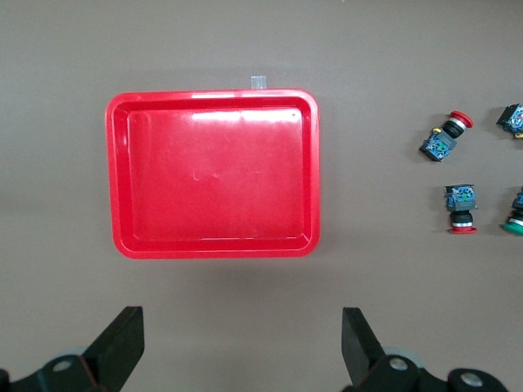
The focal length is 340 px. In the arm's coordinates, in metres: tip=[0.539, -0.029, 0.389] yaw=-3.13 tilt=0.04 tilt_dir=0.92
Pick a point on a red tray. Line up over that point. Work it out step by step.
Red tray: pixel (215, 174)
Spot straight below the gripper: (265, 195)
Gap right in the image ≈ -0.083 m
Gap up in the image ≈ 0.036 m
Image right, in the arm's axes = (cos(yaw), sin(yaw)) = (cos(-3.13), sin(-3.13)) = (-1.000, -0.012)
Image up, in the arm's axes = (-sin(yaw), cos(yaw)) = (0.012, -1.000)
Move = gap right * image right + gap up * image up = -0.083 * (-1.000, -0.012) + 0.036 * (0.012, -1.000) = (0.083, -0.035) m
Goal = tip + move = (0.539, -0.029) + (0.083, -0.035) = (0.622, -0.064) m
Length of the move = sqrt(0.083^2 + (-0.035)^2) = 0.090 m
Already lined up (within 0.02 m)? 0.090 >= 0.02, so no
